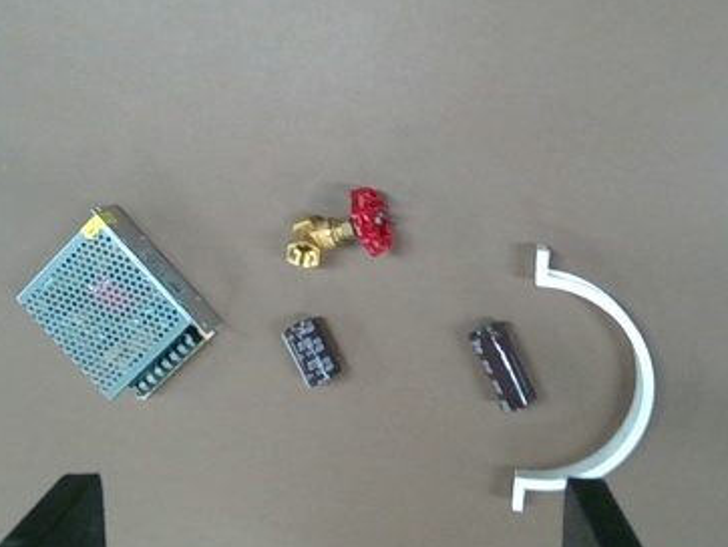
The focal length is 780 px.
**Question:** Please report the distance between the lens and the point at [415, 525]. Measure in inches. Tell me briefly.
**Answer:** That's 24.9in.

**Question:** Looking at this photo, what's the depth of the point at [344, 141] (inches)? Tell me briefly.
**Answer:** Around 23.0in.

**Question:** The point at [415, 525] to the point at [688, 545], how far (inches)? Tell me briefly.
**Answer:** My estimate is 8.2in.

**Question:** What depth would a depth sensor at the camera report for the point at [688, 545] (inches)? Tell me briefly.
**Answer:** It's about 23.5in away.

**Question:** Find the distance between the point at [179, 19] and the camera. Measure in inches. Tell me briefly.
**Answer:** Roughly 23.1in from the viewpoint.

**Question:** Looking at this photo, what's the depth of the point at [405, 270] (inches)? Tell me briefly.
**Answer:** Approximately 23.4in.

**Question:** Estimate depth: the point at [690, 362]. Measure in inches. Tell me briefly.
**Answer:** It's 22.5in away.

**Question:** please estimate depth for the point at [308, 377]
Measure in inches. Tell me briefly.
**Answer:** 23.3in or so.

